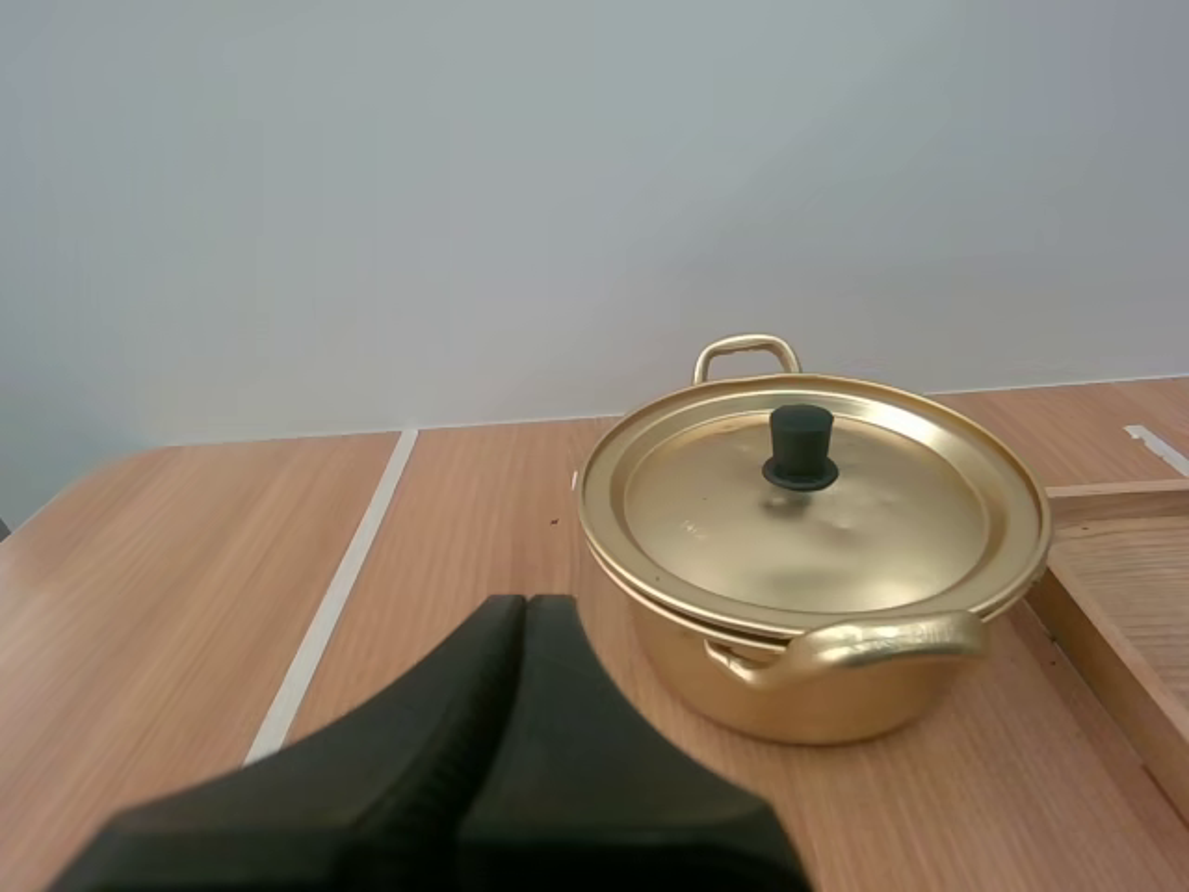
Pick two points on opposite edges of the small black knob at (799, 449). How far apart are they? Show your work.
Actual size ≈ 3.1 cm
Edges: (799, 406), (799, 489)
Size in the image = 489 - 406 = 83 px
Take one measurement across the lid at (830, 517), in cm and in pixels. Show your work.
Actual size ≈ 17.1 cm
Edges: (614, 429), (1020, 594)
Size in the image = √((1020 - 614)² + (594 - 429)²) = 438 px
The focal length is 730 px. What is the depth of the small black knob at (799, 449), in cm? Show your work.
Distance = focal length · actual size / size in the image = 730 · 3.1 / 83 = 27.3 cm
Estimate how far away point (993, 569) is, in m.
0.224
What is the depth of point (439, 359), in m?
0.467
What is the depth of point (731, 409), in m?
0.328
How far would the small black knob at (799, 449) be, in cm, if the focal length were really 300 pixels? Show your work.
Distance = focal length · actual size / size in the image = 300 · 3.1 / 83 = 11.2 cm
